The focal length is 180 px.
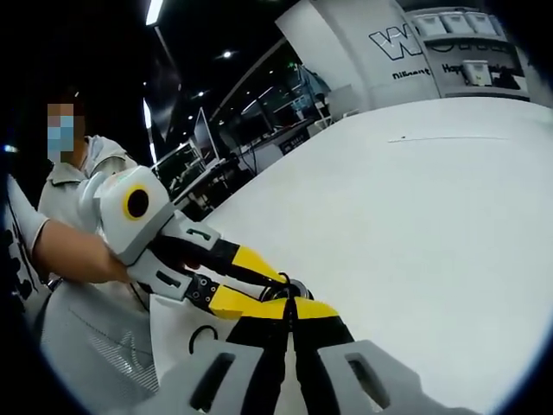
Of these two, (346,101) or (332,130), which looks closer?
(332,130)

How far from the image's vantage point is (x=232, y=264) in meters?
0.141

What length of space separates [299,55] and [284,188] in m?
2.620

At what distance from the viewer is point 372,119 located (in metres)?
0.597

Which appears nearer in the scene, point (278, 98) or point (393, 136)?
point (393, 136)

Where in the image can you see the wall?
(390, 38)

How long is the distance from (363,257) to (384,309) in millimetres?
57

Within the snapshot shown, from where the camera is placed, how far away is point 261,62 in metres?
2.908

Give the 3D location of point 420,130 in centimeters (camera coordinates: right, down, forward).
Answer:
(31.7, -19.3, 30.9)

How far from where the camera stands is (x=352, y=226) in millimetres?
192

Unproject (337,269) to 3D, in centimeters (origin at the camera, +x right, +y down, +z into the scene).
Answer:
(4.8, 5.2, 15.6)

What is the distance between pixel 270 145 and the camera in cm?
202.7

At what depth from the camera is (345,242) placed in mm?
179

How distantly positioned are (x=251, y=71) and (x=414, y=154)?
4.320 m

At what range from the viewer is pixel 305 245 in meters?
0.207

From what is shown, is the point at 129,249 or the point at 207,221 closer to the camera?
the point at 129,249

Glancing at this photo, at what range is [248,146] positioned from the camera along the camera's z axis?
2.550 meters

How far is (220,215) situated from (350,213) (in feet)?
1.209
